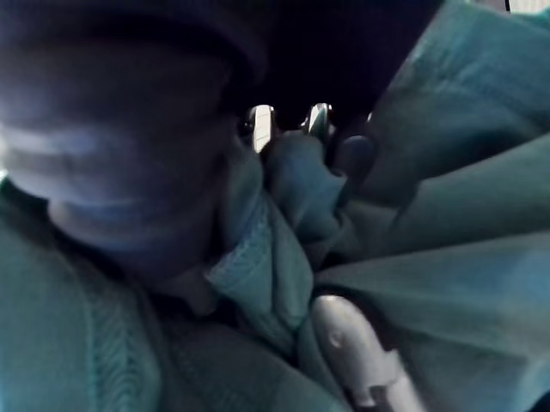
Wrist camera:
**Question:** Tell me how far it is between the surface at [504, 328] and the surface at [418, 351]. Reply in plain English.
**Answer:** Close to 2.1 centimeters.

**Question:** How distant is the surface at [16, 160] from the surface at [190, 201]? Reply in plain English.
**Answer:** 4.3 centimeters

**Question:** How far off is the surface at [529, 349] from the surface at [431, 285]? Reply in plain English.
**Answer:** Best guess: 2.5 centimeters.

**Question:** what depth is the surface at [190, 201] at
Reply in plain English.
**Answer:** It's 6.8 centimeters away.

**Question:** So is the surface at [529, 349] further from the camera than 14 centimeters, would you say?
**Answer:** No.

